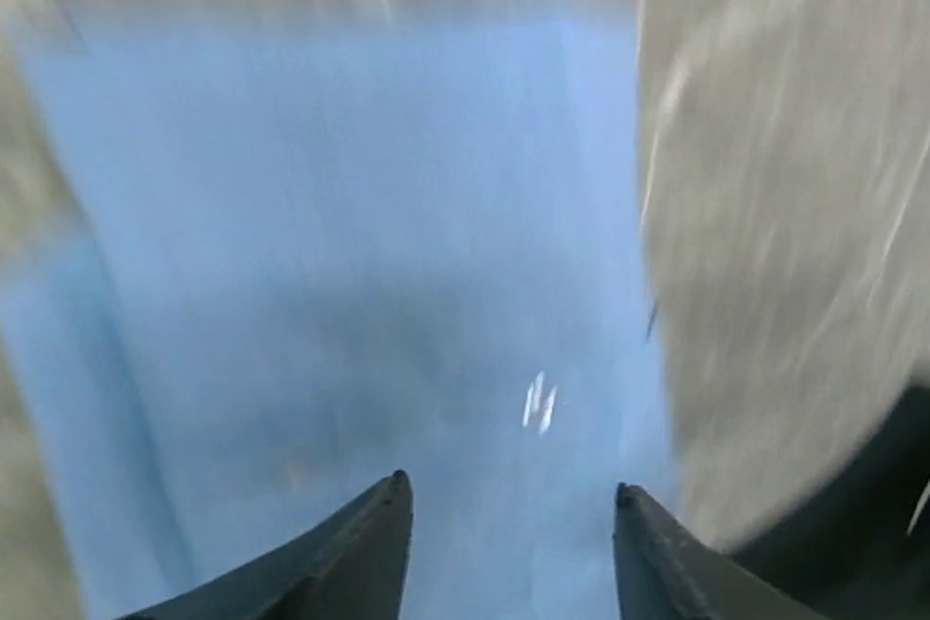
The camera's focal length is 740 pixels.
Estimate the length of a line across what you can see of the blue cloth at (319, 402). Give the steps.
True size ≈ 24.0 cm
Endpoints: (29, 408), (663, 396)
Apparent size = √((663 - 29)² + (408 - 396)²) = 634 px
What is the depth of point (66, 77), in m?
0.212
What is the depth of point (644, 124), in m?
0.351
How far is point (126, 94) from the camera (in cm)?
22.1
